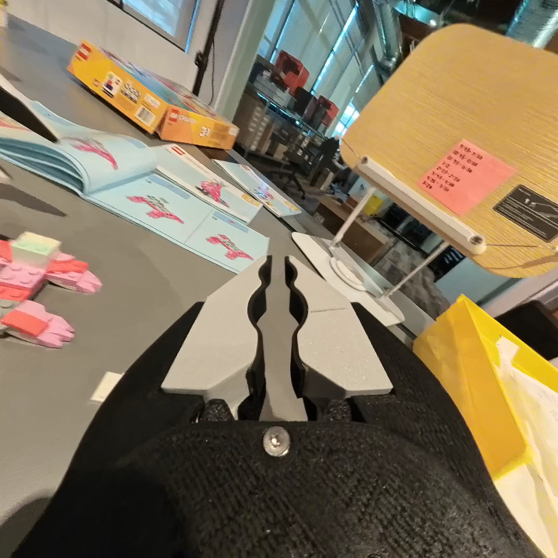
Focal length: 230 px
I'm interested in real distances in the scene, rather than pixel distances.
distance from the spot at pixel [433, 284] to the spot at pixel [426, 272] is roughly 539 mm
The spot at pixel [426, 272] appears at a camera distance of 4720 mm.
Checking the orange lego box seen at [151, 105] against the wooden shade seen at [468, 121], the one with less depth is the wooden shade.
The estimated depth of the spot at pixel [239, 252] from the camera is 304 mm.
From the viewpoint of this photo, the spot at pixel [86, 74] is 409 mm away.
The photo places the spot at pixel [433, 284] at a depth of 4260 mm.
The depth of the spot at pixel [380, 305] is 414 mm.
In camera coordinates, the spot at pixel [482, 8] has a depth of 2796 mm.
